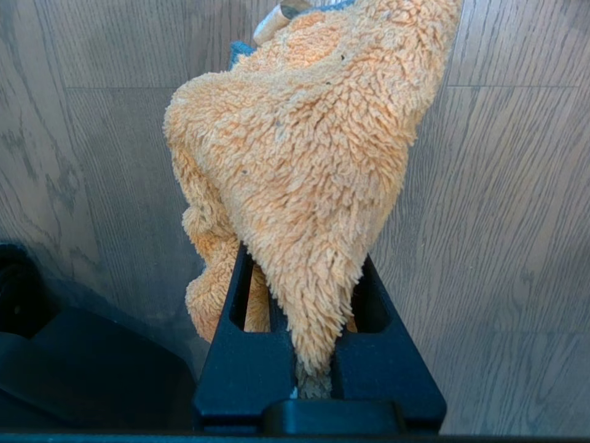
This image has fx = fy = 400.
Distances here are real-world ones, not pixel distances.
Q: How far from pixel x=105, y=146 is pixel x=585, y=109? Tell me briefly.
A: Just about 19.7 in.
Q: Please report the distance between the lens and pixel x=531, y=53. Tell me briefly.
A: That's 15.4 in.
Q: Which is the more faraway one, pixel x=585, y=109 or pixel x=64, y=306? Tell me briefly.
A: I'd go with pixel x=64, y=306.
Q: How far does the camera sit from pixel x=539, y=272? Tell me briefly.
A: That's 20.0 in.
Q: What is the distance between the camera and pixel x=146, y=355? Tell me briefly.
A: About 19.8 in from the camera.
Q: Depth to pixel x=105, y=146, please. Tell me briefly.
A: 16.2 in or so.
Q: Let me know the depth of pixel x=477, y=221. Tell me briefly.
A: Around 18.6 in.
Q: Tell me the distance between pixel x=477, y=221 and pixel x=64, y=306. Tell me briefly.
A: Straight line: 21.1 in.
